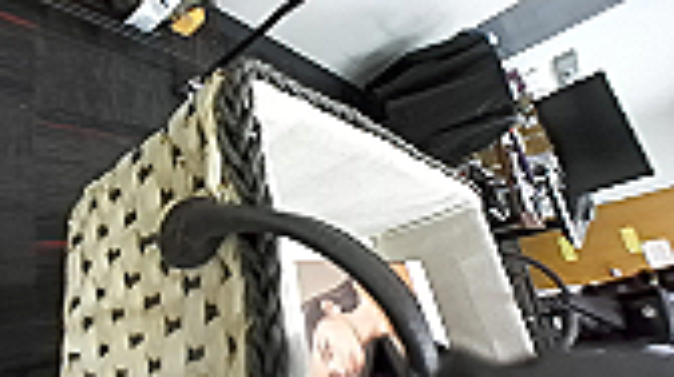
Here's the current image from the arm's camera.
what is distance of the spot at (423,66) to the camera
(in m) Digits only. 1.63
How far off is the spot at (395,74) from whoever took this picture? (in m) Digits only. 1.75
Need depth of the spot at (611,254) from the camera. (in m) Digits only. 4.03
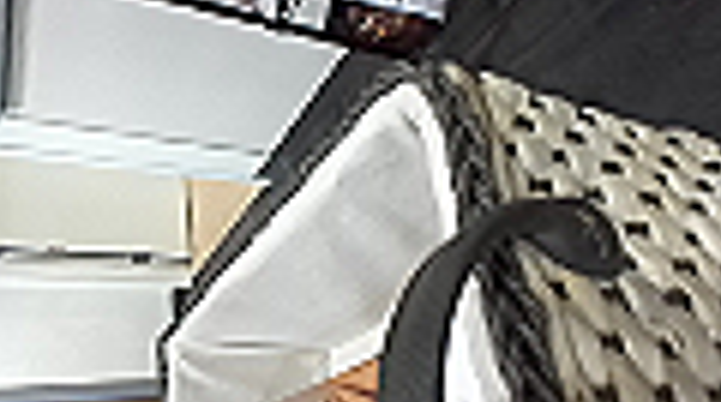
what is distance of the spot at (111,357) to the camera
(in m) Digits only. 2.69
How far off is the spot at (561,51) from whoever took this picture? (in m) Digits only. 1.20
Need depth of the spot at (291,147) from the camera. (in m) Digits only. 2.10
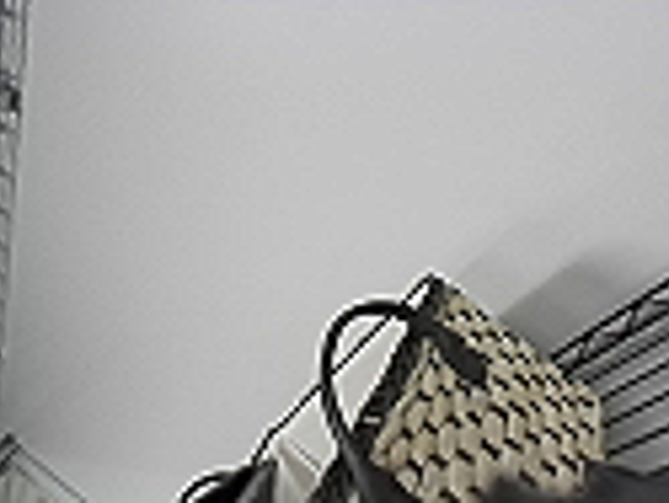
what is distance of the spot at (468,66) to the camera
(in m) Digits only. 0.45
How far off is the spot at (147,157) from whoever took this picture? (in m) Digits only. 0.68
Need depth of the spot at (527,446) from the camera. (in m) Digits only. 0.31
